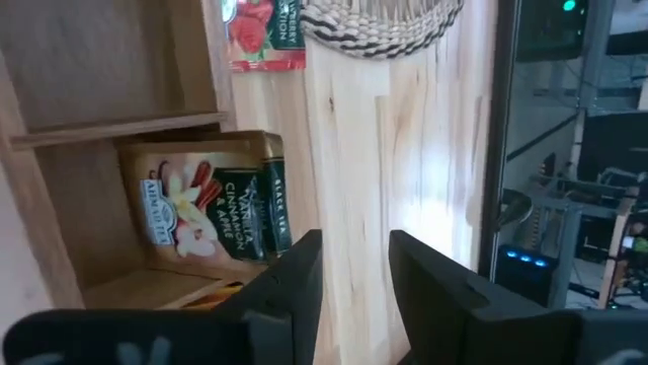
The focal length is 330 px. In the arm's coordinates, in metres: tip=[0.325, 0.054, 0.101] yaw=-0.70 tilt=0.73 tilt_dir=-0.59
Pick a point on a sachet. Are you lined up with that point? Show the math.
Sachet: at (207, 209)
Where the gripper would land if lowered vertically: (287, 207)
Error right in the image ~ -0.024 m
Error up in the image ~ -0.003 m
Image right, in the arm's axes = (cos(yaw), sin(yaw)) = (cos(-0.70), sin(-0.70)) = (0.765, -0.644)
Image up, in the arm's axes = (-sin(yaw), cos(yaw)) = (0.644, 0.765)
Move = error right * image right + error up * image up = -0.024 * (0.765, -0.644) + (-0.003) * (0.644, 0.765) = (-0.020, 0.013) m
New position = tip + move = (0.325, 0.054) + (-0.020, 0.013) = (0.305, 0.067) m
Distance to move = sqrt((-0.020)**2 + 0.013**2) = 0.024 m
Lined up (within 0.02 m)? 0.024 >= 0.02, so no
